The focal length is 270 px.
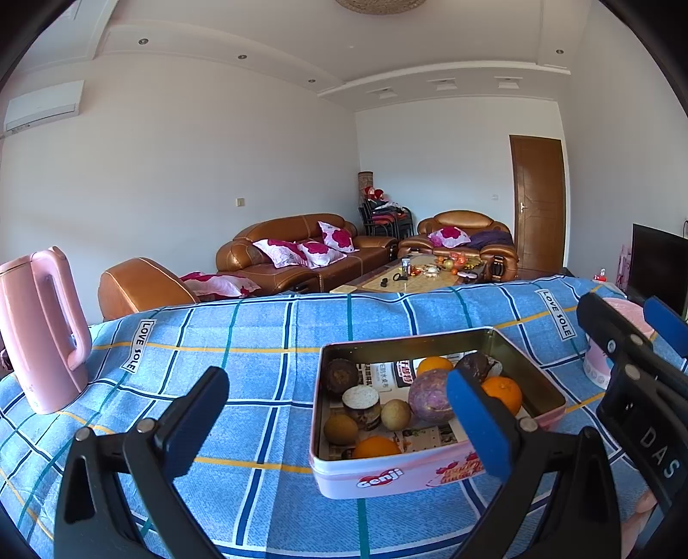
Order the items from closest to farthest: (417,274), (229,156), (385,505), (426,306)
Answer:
(385,505) → (426,306) → (417,274) → (229,156)

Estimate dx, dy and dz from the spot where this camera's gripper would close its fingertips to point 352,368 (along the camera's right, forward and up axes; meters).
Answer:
(0.017, 0.125, -0.039)

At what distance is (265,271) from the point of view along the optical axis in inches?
83.17

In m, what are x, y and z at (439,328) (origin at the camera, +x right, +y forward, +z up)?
(0.130, 0.313, -0.044)

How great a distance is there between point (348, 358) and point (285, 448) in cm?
11.9

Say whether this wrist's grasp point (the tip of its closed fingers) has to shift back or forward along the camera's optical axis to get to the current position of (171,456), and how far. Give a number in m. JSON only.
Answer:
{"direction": "back", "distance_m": 0.076}

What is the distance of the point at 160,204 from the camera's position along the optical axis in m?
1.84

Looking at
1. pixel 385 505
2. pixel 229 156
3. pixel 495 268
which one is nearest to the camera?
pixel 385 505

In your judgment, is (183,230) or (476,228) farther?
(476,228)

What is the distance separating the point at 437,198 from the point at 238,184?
2.98 m

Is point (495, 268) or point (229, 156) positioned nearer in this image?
point (229, 156)

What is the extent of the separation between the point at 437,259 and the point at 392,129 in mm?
3141

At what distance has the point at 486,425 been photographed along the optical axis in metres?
0.07

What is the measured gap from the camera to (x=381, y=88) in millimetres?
3036

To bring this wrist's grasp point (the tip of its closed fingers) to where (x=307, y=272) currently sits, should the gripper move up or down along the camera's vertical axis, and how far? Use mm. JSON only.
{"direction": "up", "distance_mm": 213}

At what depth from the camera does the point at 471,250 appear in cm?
283.2

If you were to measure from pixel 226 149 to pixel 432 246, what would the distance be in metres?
2.66

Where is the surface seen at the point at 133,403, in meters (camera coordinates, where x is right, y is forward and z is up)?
(-0.245, 0.229, -0.132)

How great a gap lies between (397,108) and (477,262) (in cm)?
334.5

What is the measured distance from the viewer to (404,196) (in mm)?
4068

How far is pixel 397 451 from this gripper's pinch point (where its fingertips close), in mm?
88

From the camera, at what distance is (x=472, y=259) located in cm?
200.7

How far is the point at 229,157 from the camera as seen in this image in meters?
2.33

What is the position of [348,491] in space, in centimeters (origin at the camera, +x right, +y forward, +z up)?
(0.8, 13.9, -13.1)

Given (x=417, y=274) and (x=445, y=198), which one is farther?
(x=445, y=198)

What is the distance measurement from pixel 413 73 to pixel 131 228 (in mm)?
3757

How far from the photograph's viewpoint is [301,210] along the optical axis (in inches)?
129.31
